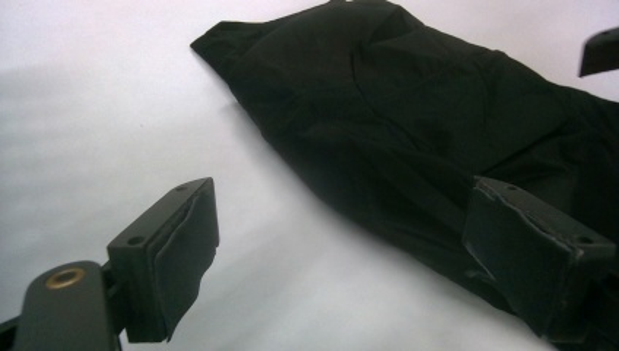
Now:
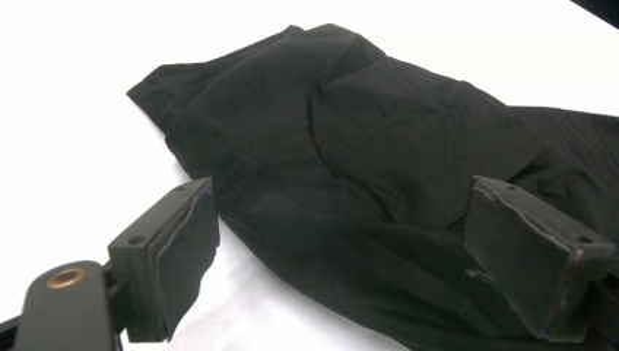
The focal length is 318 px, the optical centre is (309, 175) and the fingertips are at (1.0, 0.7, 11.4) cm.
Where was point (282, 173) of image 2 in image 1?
[330, 107]
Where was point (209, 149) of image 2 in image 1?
[265, 86]
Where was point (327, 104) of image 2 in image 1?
[368, 62]
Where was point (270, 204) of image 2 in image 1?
[320, 129]
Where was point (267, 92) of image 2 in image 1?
[316, 47]
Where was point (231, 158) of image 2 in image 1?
[286, 91]
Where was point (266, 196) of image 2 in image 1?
[316, 124]
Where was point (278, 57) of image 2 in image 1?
[325, 19]
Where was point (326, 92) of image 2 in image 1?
[368, 52]
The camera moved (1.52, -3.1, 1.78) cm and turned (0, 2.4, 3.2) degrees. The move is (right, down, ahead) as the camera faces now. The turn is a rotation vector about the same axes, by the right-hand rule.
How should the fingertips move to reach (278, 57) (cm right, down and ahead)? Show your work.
Same point in image 1: (325, 19)
Lens distortion: small
With the camera's turn undone = (325, 19) rotated by (0, -2.4, -3.2) degrees = (303, 19)
Disparity in y = 19 - 57 = -38 px
Pixels from centre = 19 - 175 = -156 px
Depth = (focal length · move down - pixels from centre · move ahead) / disparity = (318 · (-3.1) - (-156) · 1.78) / (-38) = (-985.8 - (-277.68)) / (-38) = -708.12 / (-38) = 18.6 cm
Right of the camera = (x - centre x) · depth / focal length = (278 - 309) · 18.6 / 318 = -1.8 cm
Down from the camera = (y - centre y) · depth / focal length = (57 - 175) · 18.6 / 318 = -6.9 cm
Offset = (right, down, depth) - fingertips = (-1.8, -6.9, 18.6) - (1.0, 0.7, 11.4) = (-2.8, -7.6, 7.2) cm
Between the fingers? no
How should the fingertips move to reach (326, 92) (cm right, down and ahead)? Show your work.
Same point in image 1: (368, 52)
Lens distortion: small
With the camera's turn undone = (368, 52) rotated by (0, -2.4, -3.2) degrees = (347, 50)
Disparity in y = 50 - 92 = -42 px
Pixels from centre = 50 - 175 = -125 px
Depth = (focal length · move down - pixels from centre · move ahead) / disparity = (318 · (-3.1) - (-125) · 1.78) / (-42) = (-985.8 - (-222.5)) / (-42) = -763.3 / (-42) = 18.2 cm
Right of the camera = (x - centre x) · depth / focal length = (326 - 309) · 18.2 / 318 = 1.0 cm
Down from the camera = (y - centre y) · depth / focal length = (92 - 175) · 18.2 / 318 = -4.8 cm
Offset = (right, down, depth) - fingertips = (1.0, -4.8, 18.2) - (1.0, 0.7, 11.4) = (0.0, -5.5, 6.8) cm
Between the fingers? no
